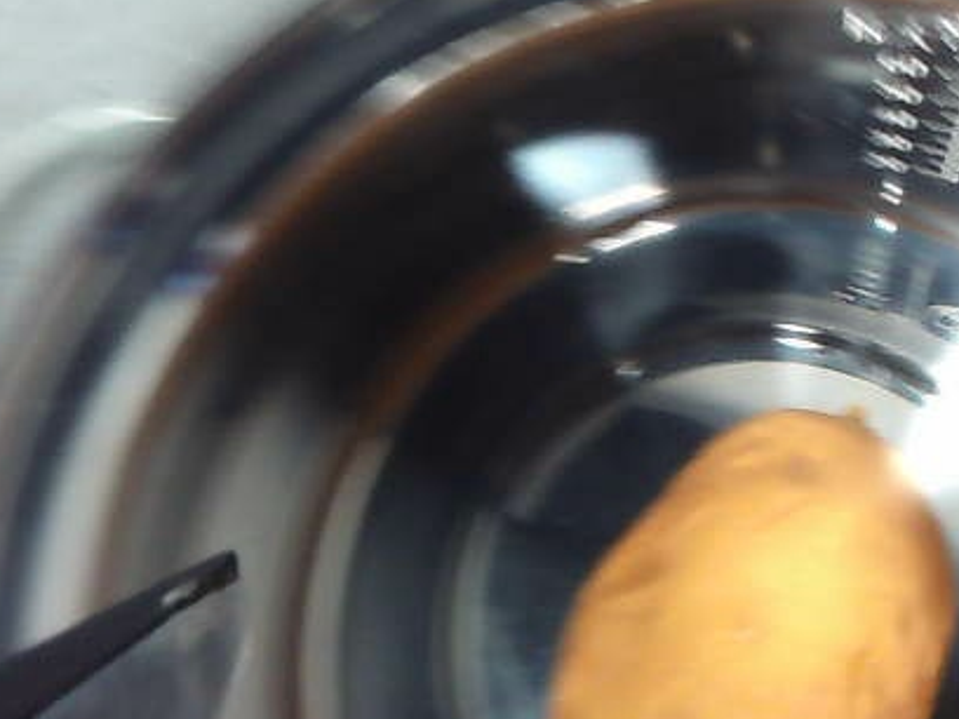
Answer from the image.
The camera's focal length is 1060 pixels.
The off-center distance of the golden-brown potato from the gripper centerline is 0.8 in right.
The approach-axis offset between the TCP and the golden-brown potato is 0.8 in.
In the camera picture, the vertical way to aim at the golden-brown potato is down.
